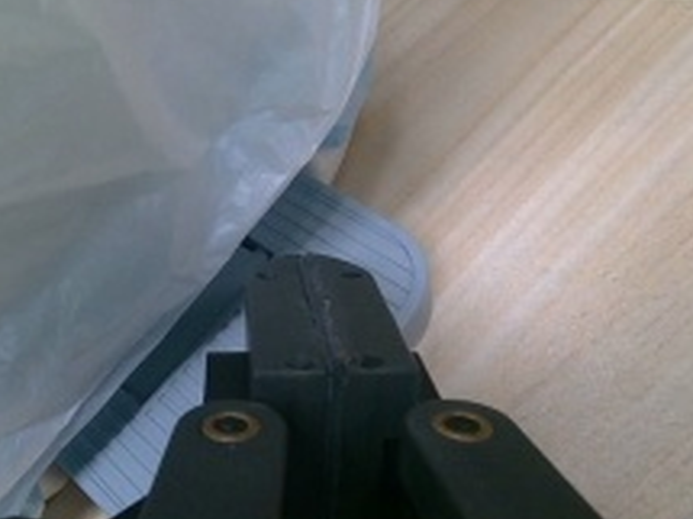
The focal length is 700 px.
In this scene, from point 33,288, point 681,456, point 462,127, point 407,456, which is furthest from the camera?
point 462,127

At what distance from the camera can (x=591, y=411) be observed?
10.9 centimetres

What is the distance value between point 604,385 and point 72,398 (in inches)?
3.13

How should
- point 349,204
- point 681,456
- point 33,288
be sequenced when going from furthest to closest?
point 349,204 > point 681,456 > point 33,288

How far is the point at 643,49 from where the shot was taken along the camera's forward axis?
0.480 ft

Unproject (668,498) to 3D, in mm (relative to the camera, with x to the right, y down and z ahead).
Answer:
(43, 32, 99)

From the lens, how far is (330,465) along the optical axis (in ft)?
0.23

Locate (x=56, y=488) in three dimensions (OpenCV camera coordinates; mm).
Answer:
(-51, 40, 116)

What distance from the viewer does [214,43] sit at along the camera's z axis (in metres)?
0.09

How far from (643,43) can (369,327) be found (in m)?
0.10

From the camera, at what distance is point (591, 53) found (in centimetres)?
15.0

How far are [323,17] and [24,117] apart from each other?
53 millimetres

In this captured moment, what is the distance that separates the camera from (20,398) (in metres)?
0.09

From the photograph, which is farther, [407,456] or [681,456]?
[681,456]

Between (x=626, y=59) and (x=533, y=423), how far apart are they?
7.8 cm

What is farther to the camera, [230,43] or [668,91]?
[668,91]

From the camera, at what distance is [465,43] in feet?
0.54

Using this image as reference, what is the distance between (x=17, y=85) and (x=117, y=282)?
3.6 centimetres

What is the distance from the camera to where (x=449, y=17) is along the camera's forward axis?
17.0 centimetres

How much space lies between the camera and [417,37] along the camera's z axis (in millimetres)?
170

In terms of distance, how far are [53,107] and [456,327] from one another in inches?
3.07

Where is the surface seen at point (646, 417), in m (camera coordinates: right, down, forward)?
(0.042, 0.023, 0.106)

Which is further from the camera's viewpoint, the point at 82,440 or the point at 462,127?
the point at 462,127
